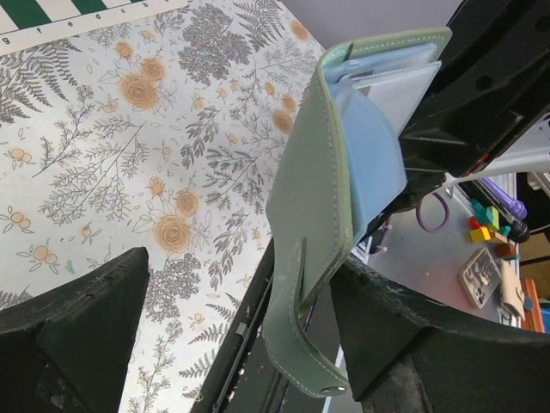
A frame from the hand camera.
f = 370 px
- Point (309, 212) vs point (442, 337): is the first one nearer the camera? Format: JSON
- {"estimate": false}
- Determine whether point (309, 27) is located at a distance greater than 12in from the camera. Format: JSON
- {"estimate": true}
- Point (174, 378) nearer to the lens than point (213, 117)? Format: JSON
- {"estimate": true}
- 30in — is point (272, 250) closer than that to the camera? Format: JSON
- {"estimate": true}
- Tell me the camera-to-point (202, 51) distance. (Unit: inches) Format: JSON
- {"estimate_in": 19.7}
